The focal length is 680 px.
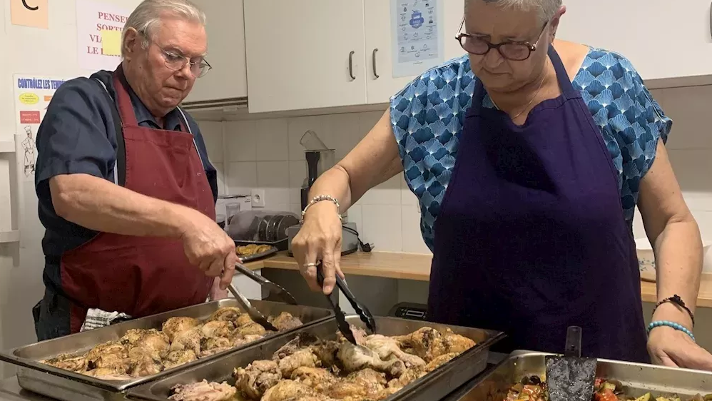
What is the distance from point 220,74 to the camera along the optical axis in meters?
3.37

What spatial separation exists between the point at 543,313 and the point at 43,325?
125 cm

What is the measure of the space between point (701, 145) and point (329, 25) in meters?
1.59

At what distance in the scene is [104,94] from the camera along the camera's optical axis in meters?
1.69

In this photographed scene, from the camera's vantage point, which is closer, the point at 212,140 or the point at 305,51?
the point at 305,51

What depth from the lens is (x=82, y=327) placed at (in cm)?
163

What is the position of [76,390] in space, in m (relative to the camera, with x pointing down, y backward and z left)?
(0.30, -1.07, 0.44)

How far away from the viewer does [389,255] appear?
331 cm

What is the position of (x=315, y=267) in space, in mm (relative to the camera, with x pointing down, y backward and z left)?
(125, -1261, 75)

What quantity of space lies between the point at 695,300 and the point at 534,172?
38 centimetres

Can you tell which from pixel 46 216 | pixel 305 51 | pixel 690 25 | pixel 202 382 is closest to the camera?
pixel 202 382

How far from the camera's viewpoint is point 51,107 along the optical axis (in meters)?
1.61

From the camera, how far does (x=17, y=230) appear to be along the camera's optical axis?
228cm

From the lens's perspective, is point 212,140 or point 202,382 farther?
point 212,140

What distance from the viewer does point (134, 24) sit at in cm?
178

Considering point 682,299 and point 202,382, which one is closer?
point 202,382

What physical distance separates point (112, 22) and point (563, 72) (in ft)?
6.20

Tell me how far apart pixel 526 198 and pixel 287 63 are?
6.71 ft

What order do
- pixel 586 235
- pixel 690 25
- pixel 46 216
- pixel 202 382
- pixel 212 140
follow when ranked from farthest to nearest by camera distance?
pixel 212 140 > pixel 690 25 > pixel 46 216 > pixel 586 235 > pixel 202 382

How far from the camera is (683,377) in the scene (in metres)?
1.01

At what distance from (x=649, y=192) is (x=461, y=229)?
1.26 ft

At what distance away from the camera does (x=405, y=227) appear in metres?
3.33

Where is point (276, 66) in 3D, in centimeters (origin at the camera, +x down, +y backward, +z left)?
(-63, -316, 37)
